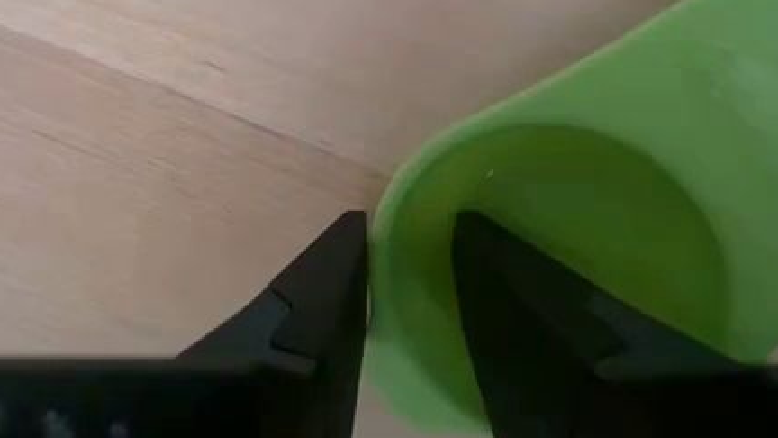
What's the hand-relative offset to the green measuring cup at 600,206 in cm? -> right 3.0 cm, then up 1.0 cm, then back 0.8 cm
